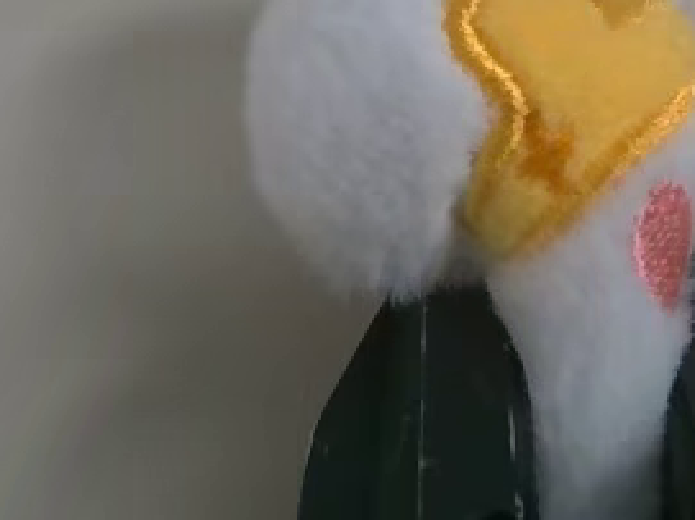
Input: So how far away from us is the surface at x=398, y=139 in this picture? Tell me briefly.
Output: In camera coordinates, the surface at x=398, y=139 has a depth of 7.2 centimetres.
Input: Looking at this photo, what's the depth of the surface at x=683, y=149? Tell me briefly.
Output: The camera sees the surface at x=683, y=149 at a depth of 7.3 centimetres.
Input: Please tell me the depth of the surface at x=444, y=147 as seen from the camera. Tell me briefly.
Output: The z-distance from the camera to the surface at x=444, y=147 is 7.1 centimetres.
